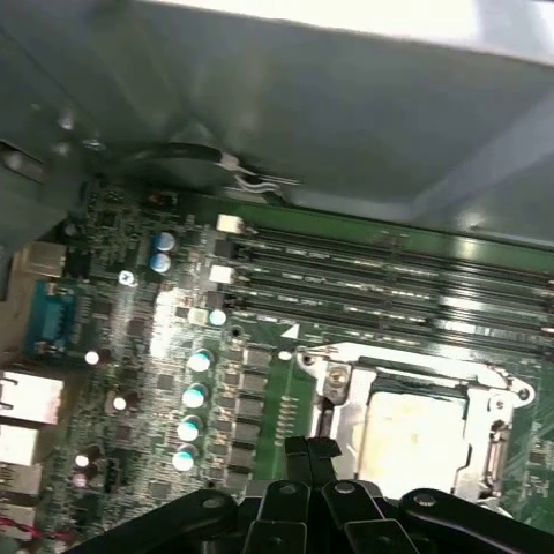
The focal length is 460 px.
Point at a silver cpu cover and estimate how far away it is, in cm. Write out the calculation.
Pixel: (416, 420)
Edges: (314, 411), (505, 441)
Size in the image = √((505 − 314)² + (441 − 411)²) = 193 px
Physical size ≈ 8.1 cm
Depth = focal length × physical size / size in the image = 460 × 8.1 / 193 = 19.3 cm
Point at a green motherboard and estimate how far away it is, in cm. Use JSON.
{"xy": [193, 299], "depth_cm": 19.6}
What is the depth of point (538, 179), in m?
0.115
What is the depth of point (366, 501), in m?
0.107
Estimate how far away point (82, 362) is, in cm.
19.2
